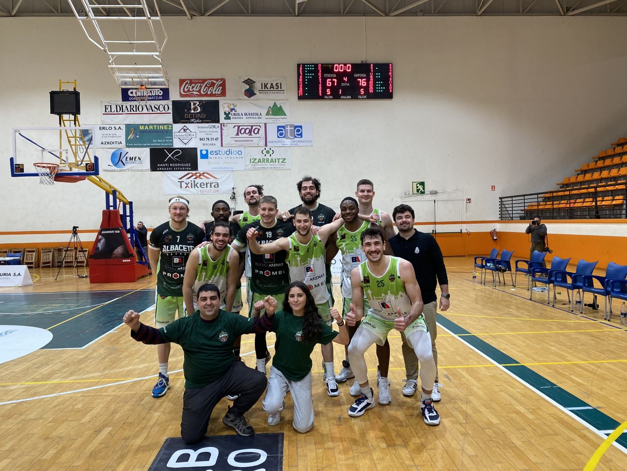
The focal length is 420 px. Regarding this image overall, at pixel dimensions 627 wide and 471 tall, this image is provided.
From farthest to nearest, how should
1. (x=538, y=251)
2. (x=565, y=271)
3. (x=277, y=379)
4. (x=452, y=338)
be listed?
(x=538, y=251)
(x=565, y=271)
(x=452, y=338)
(x=277, y=379)

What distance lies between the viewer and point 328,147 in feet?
57.9

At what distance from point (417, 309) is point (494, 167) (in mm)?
16315

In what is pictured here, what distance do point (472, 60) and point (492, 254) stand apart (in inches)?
402

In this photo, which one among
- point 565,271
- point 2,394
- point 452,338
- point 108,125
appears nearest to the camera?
point 2,394

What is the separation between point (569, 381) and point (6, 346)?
7.51m

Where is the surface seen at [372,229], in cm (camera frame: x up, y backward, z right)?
(5, -374, 52)

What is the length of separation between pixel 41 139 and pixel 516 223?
63.7 ft

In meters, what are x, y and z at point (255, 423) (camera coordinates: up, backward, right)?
(-1.67, -3.75, -0.51)

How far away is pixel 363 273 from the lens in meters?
3.92

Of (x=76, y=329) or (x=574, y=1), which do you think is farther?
(x=574, y=1)

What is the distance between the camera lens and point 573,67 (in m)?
18.1

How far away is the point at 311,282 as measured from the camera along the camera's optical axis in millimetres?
4289

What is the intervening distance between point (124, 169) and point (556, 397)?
17.1 meters

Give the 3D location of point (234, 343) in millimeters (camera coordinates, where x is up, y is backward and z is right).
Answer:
(-1117, -4363, -818)

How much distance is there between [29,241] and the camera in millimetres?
17250

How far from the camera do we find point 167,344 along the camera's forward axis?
4.60 meters

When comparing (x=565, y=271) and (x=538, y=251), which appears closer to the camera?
(x=565, y=271)

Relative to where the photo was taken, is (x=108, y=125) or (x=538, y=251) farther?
(x=108, y=125)

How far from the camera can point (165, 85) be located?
14875 mm

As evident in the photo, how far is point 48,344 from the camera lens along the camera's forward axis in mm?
6371

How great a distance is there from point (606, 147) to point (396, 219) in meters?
18.7

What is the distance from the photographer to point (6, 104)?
17.1 meters
